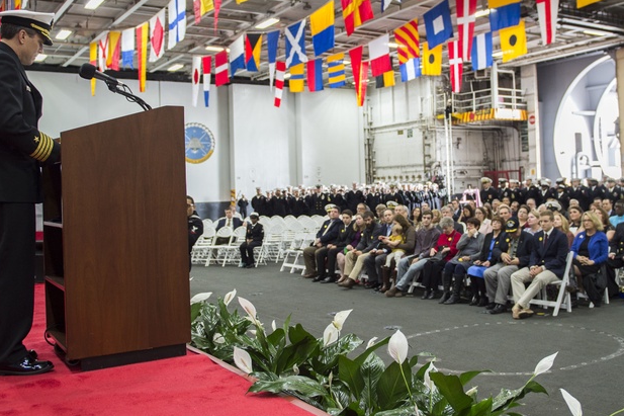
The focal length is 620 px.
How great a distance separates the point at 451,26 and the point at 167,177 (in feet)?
34.7

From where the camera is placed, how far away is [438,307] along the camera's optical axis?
7.79m

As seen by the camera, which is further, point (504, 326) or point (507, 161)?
point (507, 161)

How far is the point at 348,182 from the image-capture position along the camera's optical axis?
2821cm

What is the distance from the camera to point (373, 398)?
230 cm

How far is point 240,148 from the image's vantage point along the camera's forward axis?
25.9 meters

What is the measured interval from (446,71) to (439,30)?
13.6 m

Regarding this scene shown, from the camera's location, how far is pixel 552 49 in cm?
2220

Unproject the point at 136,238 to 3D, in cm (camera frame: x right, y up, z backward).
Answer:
(-76, -13, -275)

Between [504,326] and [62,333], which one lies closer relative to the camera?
[62,333]

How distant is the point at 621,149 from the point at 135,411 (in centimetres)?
2162

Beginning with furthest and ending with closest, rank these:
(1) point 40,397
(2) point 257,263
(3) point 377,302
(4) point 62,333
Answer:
(2) point 257,263, (3) point 377,302, (4) point 62,333, (1) point 40,397

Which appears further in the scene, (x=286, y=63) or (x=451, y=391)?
(x=286, y=63)

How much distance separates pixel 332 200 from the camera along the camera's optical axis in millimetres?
20272

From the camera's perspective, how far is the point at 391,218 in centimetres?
978

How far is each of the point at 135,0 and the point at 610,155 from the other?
21.1 m

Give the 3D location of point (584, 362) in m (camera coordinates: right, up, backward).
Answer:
(2.15, -1.22, -4.83)

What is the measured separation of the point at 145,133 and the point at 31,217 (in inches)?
24.0

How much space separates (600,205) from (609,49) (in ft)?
44.9

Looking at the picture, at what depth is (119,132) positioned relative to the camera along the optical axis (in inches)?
107

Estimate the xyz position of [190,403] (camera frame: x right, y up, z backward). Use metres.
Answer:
(-0.42, -0.68, -2.26)

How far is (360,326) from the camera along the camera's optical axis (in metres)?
6.75

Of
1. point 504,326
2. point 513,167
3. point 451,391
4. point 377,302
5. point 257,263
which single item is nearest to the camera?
point 451,391
